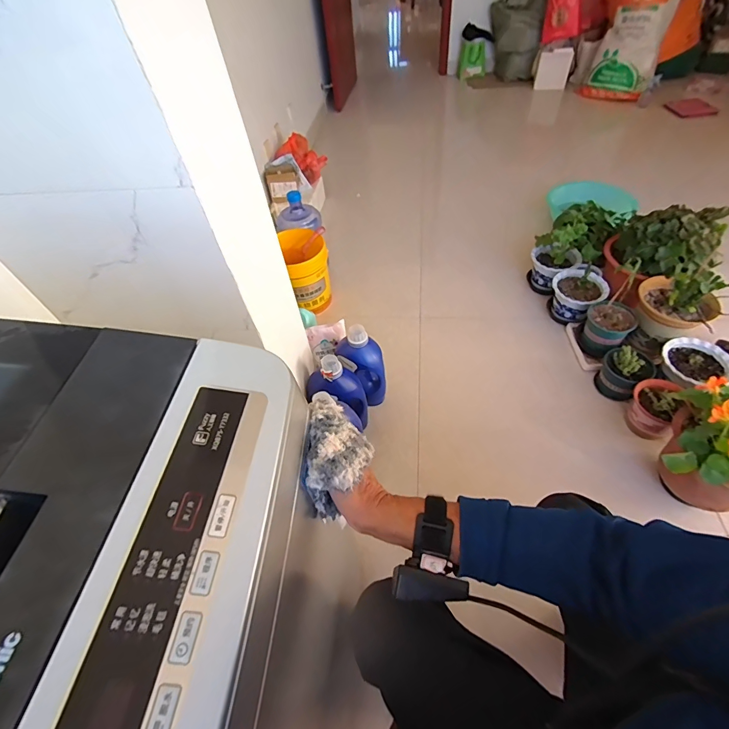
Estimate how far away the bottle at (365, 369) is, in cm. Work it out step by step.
Opposite edges: (346, 332), (385, 394)
Actual size ≈ 23.5 cm
Size in the image = √((385 - 346)² + (394 - 332)²) = 73 px
Focal length ≈ 380 px
Distance = focal length · actual size / size in the image = 380 · 23.5 / 73 = 122.3 cm
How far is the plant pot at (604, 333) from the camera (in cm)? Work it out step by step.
Opposite edges: (624, 306), (583, 351)
Actual size ≈ 21.1 cm
Size in the image = √((624 - 583)² + (351 - 306)²) = 61 px
Distance = focal length · actual size / size in the image = 380 · 21.1 / 61 = 131.4 cm
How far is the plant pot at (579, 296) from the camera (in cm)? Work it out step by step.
Opposite edges: (550, 297), (607, 297)
Actual size ≈ 21.8 cm
Size in the image = 607 - 550 = 57 px
Distance = focal length · actual size / size in the image = 380 · 21.8 / 57 = 145.3 cm
